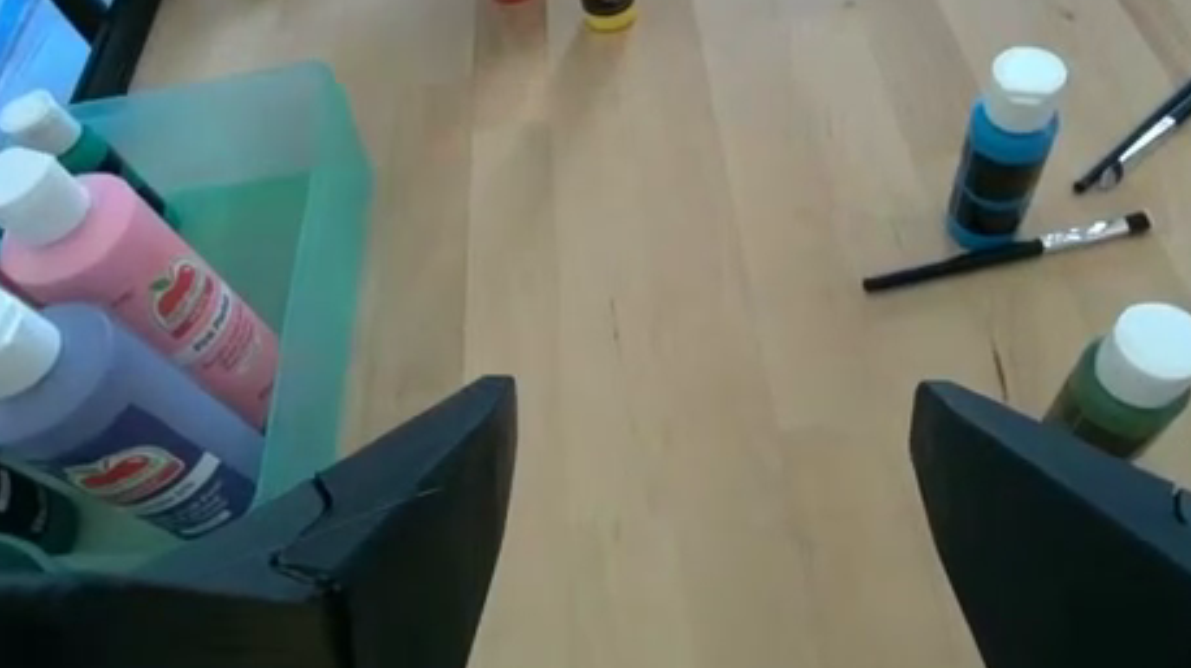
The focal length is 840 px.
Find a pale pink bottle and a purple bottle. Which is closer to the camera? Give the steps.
Pale pink bottle: at (92, 250), depth ≈ 28.9 cm
Purple bottle: at (81, 404), depth ≈ 25.6 cm
Comparison: 25.6 < 28.9
Answer: purple bottle
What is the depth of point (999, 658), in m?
0.086
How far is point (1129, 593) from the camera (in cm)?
6.6
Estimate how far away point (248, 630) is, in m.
0.047
